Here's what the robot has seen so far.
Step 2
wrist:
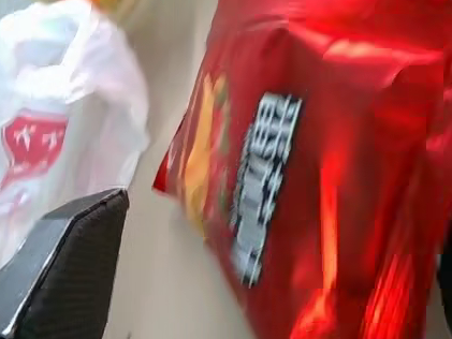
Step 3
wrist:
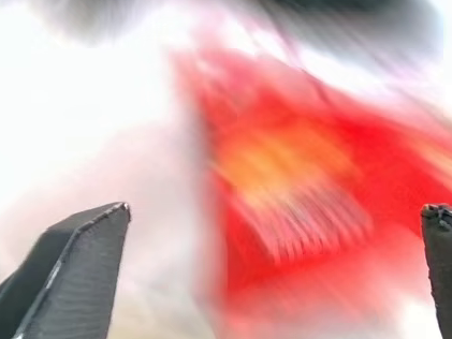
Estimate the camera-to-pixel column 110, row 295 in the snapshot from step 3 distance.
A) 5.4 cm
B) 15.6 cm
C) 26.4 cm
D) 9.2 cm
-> D
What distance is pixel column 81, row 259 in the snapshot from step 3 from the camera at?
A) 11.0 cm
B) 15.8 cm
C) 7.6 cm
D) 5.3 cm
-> C
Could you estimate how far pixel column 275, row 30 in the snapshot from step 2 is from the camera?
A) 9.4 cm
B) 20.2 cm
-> A
